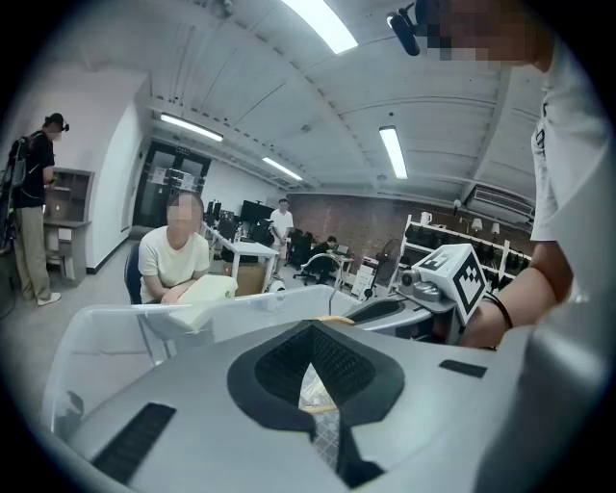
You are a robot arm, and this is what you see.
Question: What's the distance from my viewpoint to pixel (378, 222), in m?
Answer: 3.167 meters.

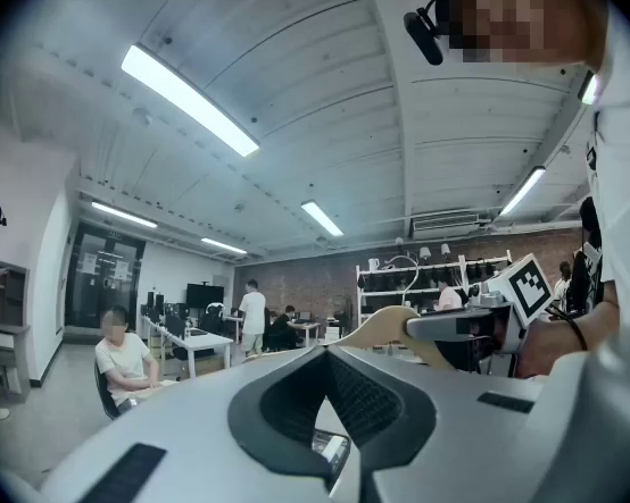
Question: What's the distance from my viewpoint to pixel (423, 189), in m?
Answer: 2.091 meters.

